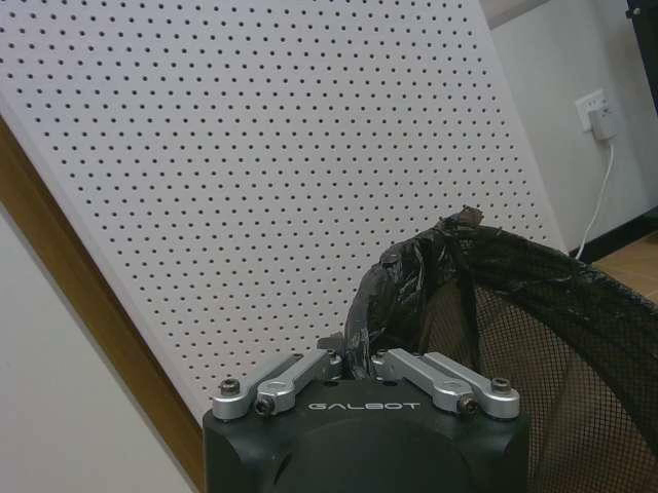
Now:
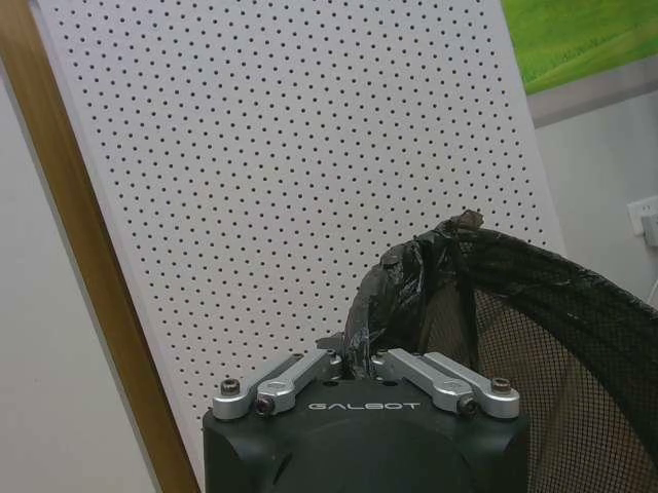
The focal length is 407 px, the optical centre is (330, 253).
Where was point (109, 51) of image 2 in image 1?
out of view
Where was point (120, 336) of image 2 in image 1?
[105, 327]
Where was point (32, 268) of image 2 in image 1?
out of view
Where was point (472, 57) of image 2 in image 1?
out of view
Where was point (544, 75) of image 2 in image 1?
out of view
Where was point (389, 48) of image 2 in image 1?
out of view
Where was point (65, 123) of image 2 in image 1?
out of view
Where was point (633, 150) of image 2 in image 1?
[572, 47]
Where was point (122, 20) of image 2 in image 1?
out of view
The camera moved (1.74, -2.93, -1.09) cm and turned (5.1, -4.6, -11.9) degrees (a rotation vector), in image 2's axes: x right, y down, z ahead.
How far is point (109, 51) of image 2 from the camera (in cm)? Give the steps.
Same point in image 1: out of view, so can't triangulate
Depth by eye: about 46.7 cm
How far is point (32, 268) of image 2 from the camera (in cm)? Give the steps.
Same point in image 1: out of view, so can't triangulate
Depth by eye: about 52.1 cm
